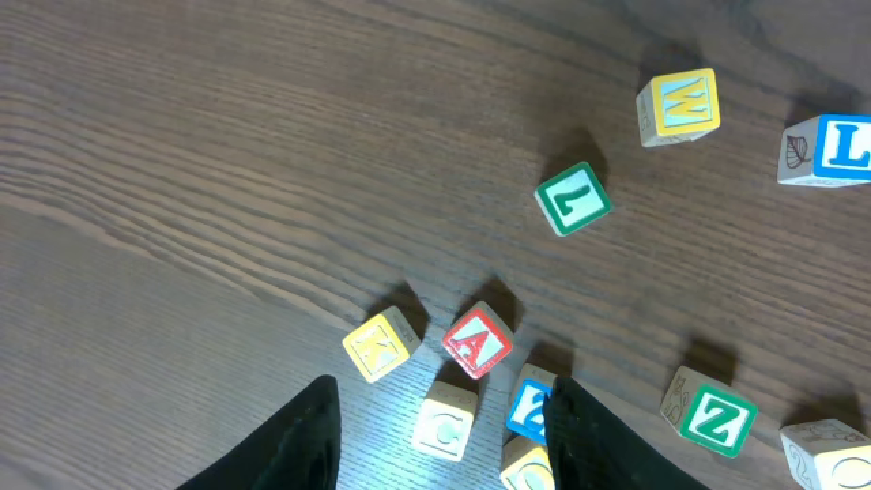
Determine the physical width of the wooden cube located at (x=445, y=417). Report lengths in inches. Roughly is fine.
1in.

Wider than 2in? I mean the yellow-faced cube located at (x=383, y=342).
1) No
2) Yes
1

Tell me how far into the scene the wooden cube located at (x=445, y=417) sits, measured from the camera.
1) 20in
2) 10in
2

